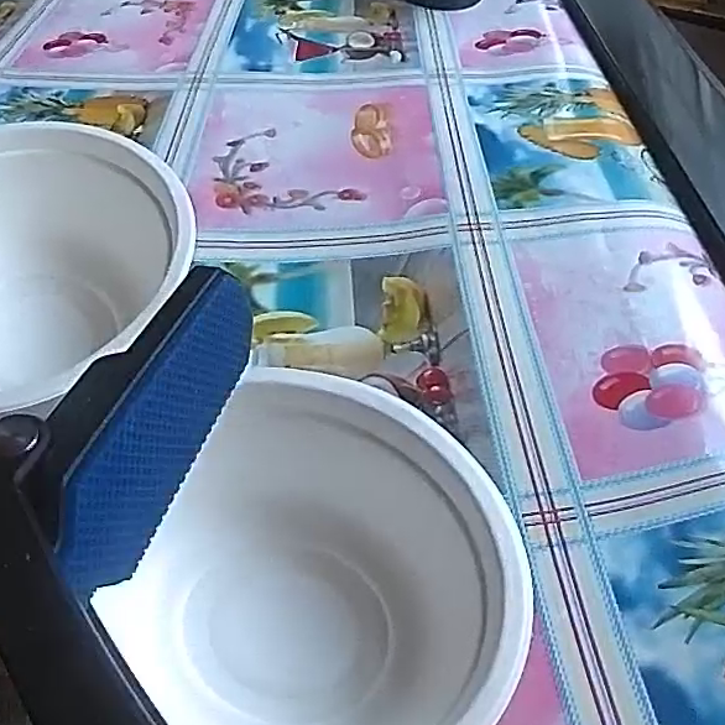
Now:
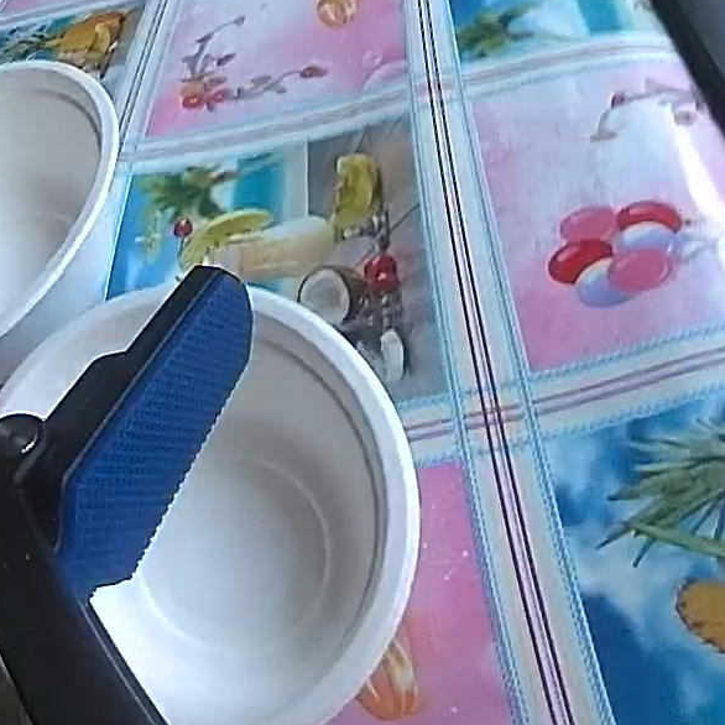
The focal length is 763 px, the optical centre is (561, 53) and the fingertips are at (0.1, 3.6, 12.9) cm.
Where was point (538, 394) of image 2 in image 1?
[590, 499]
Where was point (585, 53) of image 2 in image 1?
[612, 215]
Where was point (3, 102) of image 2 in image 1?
[48, 158]
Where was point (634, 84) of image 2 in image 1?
[657, 247]
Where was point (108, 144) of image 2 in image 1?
[188, 225]
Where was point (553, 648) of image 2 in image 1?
[617, 715]
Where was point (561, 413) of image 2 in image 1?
[611, 516]
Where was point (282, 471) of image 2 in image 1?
[341, 557]
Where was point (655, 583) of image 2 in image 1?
[705, 657]
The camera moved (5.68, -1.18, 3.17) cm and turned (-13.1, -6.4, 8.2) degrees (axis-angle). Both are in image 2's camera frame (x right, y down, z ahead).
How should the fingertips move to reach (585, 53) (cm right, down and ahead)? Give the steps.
In image 1: (612, 215)
Lens distortion: small
Corrected for the turn = (612, 215) rotated by (13.1, 6.4, -8.2) degrees = (707, 25)
Parallax in x = 707 - 585 = 122 px
Pixels from centre = 707 - 561 = 146 px
Depth = (focal length · move right - pixels from centre · move ahead) / parallax = (763 · 5.68 - 146 · 3.17) / 122 = (4333.84 - 462.82) / 122 = 3871.02 / 122 = 31.7 cm
Right of the camera = (x - centre x) · depth / focal length = (585 - 561) · 31.7 / 763 = 1.0 cm
Down from the camera = (y - centre y) · depth / focal length = (53 - 53) · 31.7 / 763 = 0.0 cm
Offset = (right, down, depth) - fingertips = (1.0, 0.0, 31.7) - (0.1, 3.6, 12.9) = (0.9, -3.6, 18.8) cm
Between the fingers? no
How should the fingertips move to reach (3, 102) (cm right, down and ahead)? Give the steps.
In image 1: (48, 158)
Lens distortion: too large to triangulate
Depth by eye ≈ 25.4 cm
Right of the camera ≈ -23.2 cm
Down from the camera ≈ 2.0 cm
Offset = (right, down, depth) - fingertips = (-23.2, 2.0, 25.4) - (0.1, 3.6, 12.9) = (-23.3, -1.6, 12.5) cm
Between the fingers? no
